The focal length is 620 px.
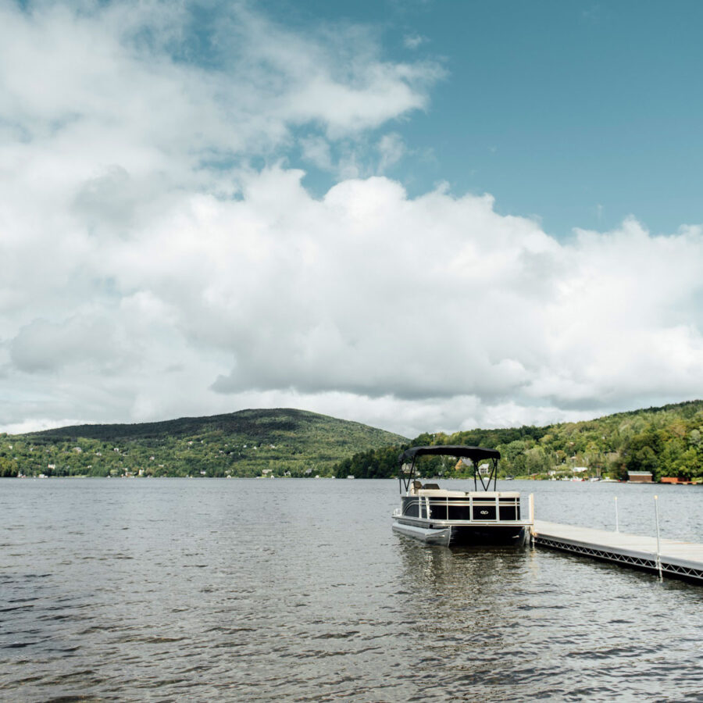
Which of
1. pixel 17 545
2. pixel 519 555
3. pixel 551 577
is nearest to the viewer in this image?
pixel 551 577

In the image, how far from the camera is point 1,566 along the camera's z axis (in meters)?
33.0

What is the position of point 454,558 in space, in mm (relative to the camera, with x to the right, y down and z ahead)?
(5695, 11454, 34562)

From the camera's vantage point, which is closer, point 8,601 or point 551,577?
point 8,601

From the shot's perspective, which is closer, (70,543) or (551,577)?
(551,577)

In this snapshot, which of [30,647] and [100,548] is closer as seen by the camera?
[30,647]

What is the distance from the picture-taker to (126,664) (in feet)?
52.1

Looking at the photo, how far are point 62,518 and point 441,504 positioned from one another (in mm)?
49082

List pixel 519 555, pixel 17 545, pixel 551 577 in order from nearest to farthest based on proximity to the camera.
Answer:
pixel 551 577, pixel 519 555, pixel 17 545

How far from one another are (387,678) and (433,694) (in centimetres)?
141

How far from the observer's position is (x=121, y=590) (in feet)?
85.9

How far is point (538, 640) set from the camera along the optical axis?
17.8 meters

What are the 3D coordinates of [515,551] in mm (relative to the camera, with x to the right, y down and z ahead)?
(9778, 11971, 37250)

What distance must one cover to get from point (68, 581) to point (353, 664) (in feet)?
60.3

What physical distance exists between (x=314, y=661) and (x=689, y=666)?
30.3 ft

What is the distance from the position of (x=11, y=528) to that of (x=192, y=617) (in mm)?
43903

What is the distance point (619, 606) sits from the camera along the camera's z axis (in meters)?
22.2

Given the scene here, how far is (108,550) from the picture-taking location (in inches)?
1572

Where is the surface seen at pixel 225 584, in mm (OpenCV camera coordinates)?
(-5495, 10156, 27156)

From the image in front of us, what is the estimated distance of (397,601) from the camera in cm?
2327

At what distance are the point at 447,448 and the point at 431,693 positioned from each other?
2923cm

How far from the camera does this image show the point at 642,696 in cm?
1329

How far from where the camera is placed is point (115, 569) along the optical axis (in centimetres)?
3178
